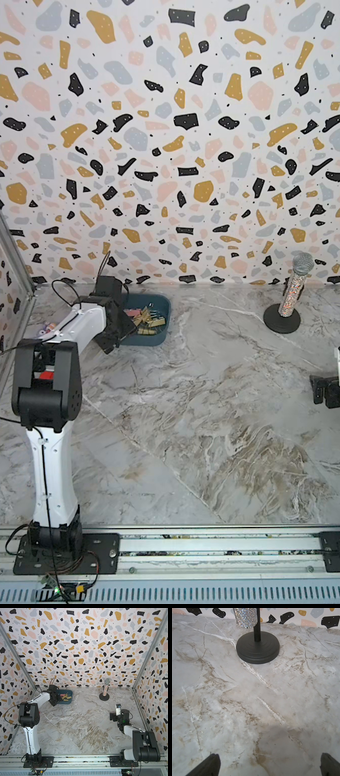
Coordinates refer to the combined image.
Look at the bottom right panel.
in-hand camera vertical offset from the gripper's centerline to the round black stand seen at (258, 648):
7 cm up
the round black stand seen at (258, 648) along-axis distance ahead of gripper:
21 cm
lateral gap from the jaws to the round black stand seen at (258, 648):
3 cm left
